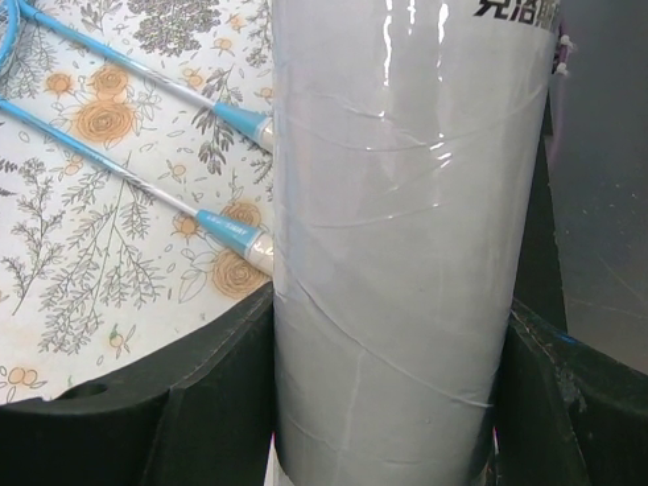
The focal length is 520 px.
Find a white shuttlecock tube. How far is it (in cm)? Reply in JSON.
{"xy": [416, 16], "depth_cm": 8.1}
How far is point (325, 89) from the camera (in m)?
0.088
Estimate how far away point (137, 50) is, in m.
0.438
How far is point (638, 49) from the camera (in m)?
0.510
